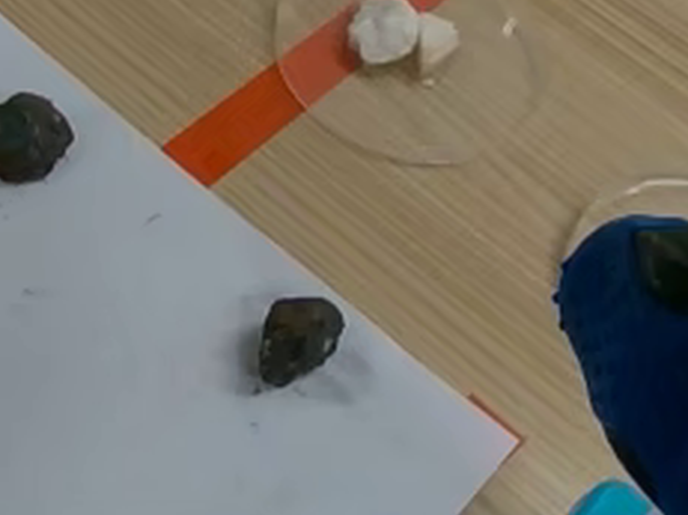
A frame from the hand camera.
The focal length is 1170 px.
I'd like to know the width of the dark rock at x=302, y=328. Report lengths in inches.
0.8
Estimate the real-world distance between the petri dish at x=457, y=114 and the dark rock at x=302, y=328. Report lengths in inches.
4.4
